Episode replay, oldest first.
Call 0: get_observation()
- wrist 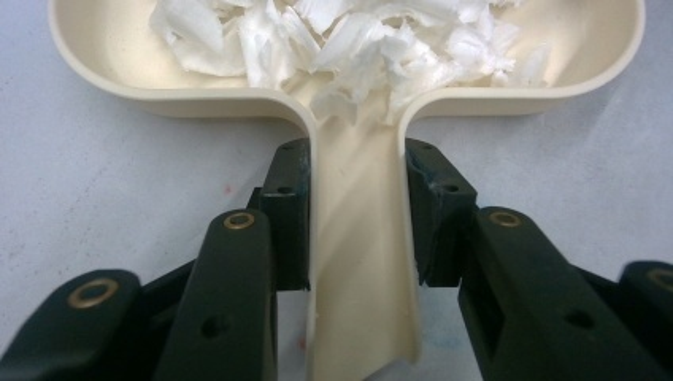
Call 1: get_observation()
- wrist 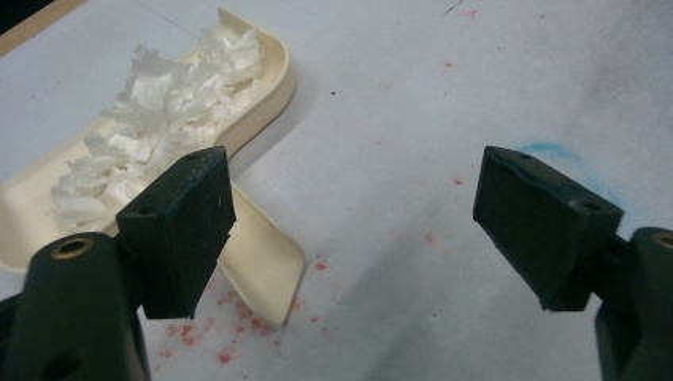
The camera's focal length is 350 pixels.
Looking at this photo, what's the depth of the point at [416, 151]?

Somewhere near 161 mm.

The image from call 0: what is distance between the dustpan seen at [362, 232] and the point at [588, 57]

My estimate is 85 mm.

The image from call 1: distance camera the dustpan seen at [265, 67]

Somewhere near 199 mm.

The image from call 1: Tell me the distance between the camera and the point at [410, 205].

Estimated at 149 mm.

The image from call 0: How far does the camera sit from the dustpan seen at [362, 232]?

The depth is 94 mm.

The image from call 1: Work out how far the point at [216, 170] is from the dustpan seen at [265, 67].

It comes to 123 mm.

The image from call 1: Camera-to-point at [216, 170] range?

Approximately 96 mm.

